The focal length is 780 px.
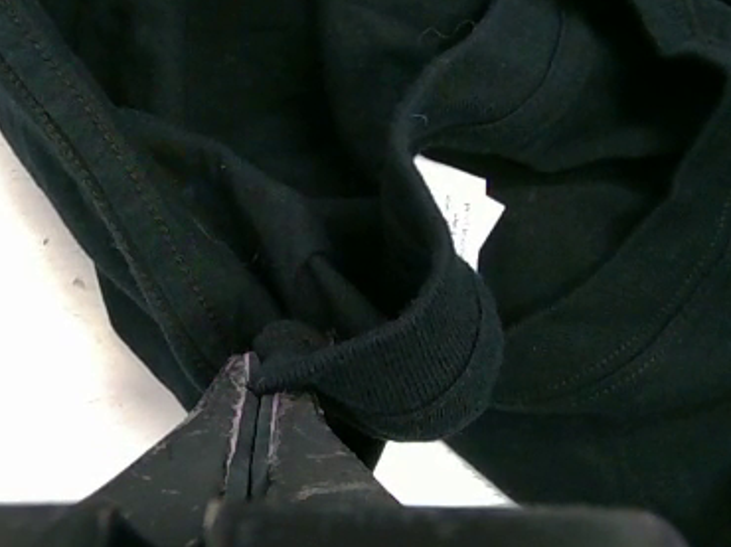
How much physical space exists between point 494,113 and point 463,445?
3.81 inches

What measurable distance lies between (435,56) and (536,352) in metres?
0.076

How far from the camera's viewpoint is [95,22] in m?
0.213

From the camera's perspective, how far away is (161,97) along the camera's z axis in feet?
0.685

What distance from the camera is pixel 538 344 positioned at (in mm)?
185

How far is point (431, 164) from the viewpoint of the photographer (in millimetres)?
194

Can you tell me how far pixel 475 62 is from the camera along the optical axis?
7.18 inches

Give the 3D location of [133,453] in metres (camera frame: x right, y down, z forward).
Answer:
(-0.066, 0.051, 0.214)

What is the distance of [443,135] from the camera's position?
18.5 centimetres

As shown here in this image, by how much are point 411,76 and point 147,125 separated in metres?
0.068

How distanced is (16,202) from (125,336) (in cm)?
5.4

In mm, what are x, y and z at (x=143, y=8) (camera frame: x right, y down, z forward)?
(-61, -73, 210)

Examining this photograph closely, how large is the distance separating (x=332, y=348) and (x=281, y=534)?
0.094 metres

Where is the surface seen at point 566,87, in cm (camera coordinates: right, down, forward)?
(4.8, -4.5, 19.2)

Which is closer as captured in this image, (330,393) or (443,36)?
(330,393)

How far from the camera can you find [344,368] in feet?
0.413

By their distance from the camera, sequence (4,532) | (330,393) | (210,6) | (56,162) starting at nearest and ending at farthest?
(4,532), (330,393), (56,162), (210,6)

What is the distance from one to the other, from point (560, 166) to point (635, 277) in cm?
3.4

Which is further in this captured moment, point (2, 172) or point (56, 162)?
point (2, 172)

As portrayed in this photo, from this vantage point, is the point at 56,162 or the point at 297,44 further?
the point at 297,44

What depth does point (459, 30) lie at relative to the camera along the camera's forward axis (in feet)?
0.638

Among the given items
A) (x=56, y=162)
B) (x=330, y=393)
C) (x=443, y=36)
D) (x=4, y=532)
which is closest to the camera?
(x=4, y=532)

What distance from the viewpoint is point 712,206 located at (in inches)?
7.34
